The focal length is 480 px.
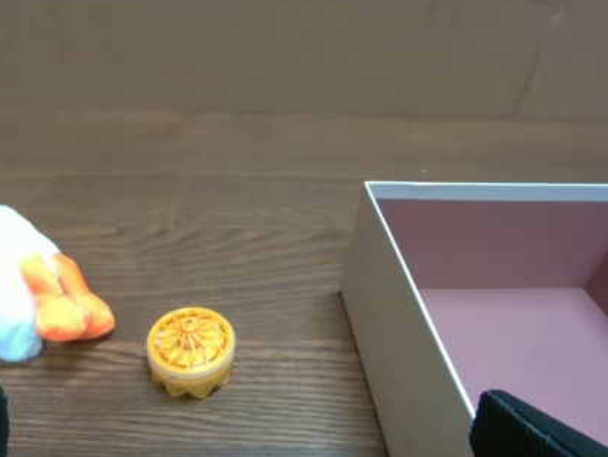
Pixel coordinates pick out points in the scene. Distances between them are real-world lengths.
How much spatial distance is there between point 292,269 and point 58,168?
26.1 centimetres

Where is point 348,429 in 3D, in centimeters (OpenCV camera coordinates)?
(2.4, 11.1, 26.5)

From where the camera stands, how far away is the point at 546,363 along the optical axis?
324 millimetres

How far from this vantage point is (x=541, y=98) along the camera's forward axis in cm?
64.8

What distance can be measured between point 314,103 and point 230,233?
0.279 meters

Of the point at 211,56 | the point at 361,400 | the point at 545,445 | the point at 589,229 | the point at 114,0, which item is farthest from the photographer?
the point at 211,56

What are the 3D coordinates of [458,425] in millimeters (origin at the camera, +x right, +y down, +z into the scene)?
(56, 73, 183)

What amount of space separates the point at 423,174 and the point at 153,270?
30.0cm

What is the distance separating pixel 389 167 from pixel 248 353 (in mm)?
290

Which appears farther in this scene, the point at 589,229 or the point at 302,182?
the point at 302,182

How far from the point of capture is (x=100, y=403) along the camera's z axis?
25.4cm

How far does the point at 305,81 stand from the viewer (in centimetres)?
59.2

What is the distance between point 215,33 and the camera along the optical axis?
542 millimetres

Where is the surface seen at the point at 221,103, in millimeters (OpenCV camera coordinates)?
(-104, -156, 593)

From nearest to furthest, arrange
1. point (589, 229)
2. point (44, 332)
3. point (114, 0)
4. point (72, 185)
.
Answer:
point (44, 332) → point (589, 229) → point (72, 185) → point (114, 0)

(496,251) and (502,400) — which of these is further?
(496,251)

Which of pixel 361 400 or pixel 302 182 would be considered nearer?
pixel 361 400

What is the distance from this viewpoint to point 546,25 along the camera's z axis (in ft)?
1.943

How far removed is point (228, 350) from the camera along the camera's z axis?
268 millimetres

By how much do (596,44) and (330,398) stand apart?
566 mm

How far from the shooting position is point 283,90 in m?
0.594

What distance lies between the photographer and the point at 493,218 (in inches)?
12.98

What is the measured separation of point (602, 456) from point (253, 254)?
0.316 metres
